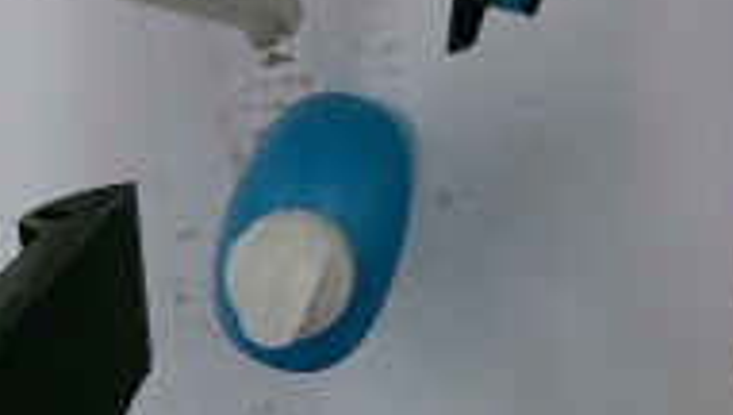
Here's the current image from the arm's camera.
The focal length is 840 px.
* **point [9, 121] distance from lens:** 412mm
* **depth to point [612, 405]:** 405mm
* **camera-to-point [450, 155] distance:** 399mm
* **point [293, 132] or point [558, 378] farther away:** point [558, 378]
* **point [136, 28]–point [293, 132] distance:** 194mm
